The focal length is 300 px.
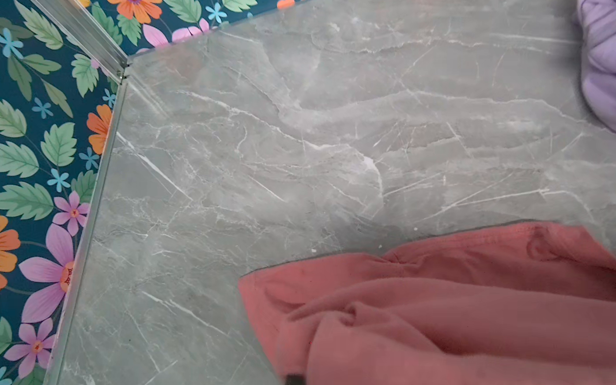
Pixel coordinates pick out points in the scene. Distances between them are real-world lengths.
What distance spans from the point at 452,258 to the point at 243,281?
0.695 ft

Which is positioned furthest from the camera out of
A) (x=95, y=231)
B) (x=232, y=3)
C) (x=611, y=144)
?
(x=232, y=3)

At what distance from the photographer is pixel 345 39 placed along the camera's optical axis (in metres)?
0.440

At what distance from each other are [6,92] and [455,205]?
0.599 metres

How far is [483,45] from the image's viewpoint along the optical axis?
0.372 meters

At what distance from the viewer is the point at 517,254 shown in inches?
10.46

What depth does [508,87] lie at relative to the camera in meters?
0.338

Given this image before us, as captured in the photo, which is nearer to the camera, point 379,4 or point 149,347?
point 149,347

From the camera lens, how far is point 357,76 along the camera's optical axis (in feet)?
1.331

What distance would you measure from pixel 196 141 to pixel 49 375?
30.8cm

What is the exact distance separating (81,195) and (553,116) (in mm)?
659

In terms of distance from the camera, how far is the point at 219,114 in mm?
444

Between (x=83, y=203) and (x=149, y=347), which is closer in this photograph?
(x=149, y=347)

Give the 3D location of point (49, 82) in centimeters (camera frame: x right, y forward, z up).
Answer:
(-40.9, 48.4, 16.3)

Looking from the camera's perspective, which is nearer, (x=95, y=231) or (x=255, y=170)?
(x=255, y=170)

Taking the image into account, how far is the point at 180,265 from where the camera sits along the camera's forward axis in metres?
0.354

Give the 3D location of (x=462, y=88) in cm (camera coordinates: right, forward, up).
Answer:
(18.8, 35.3, 11.7)

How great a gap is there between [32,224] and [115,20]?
36.3 cm

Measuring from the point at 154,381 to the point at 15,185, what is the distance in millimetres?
319

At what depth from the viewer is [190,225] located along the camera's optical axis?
0.374m

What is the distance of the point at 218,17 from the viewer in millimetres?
559

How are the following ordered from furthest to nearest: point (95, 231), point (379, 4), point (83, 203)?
1. point (83, 203)
2. point (379, 4)
3. point (95, 231)

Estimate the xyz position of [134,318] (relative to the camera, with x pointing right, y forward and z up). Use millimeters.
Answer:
(-196, 341, -134)
